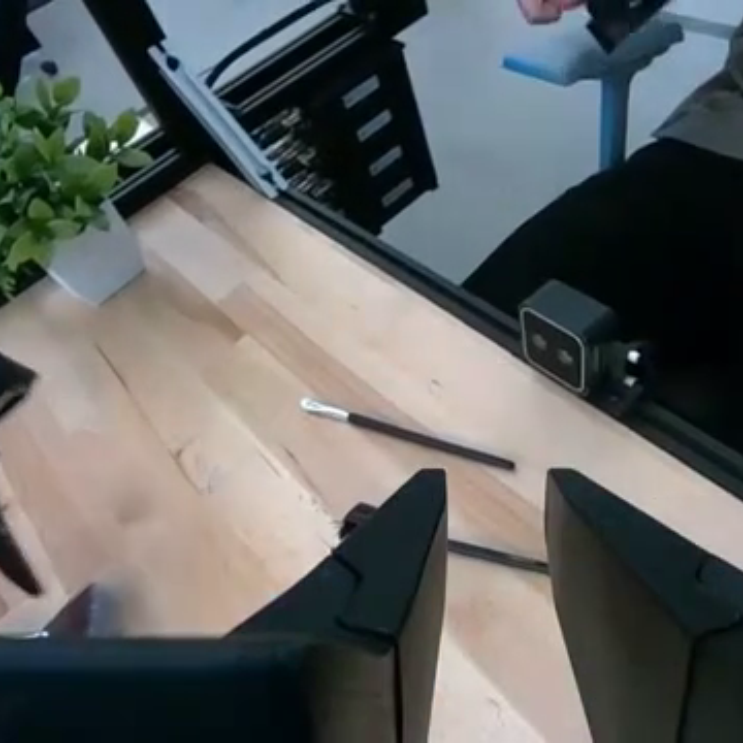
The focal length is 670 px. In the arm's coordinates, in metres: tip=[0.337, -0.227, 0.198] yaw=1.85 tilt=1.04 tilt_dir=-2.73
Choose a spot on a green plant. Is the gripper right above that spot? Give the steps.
Green plant: at (25, 203)
Spot straight below the gripper: below the picture
Error right in the picture ≈ -0.310 m
Error up in the picture ≈ 0.306 m
Picture right, in the arm's axes = (cos(yaw), sin(yaw)) = (cos(1.85), sin(1.85)) = (-0.276, 0.961)
Picture up, in the arm's axes = (-sin(yaw), cos(yaw)) = (-0.961, -0.276)
Move = error right × picture right + error up × picture up = -0.310 × (-0.276, 0.961) + 0.306 × (-0.961, -0.276) = (-0.209, -0.382) m
Goal = tip + move = (0.337, -0.227) + (-0.209, -0.382) = (0.128, -0.609) m
Length of the move = √((-0.209)² + (-0.382)²) = 0.435 m
Lined up (within 0.02 m)? 0.435 ≥ 0.02, so no
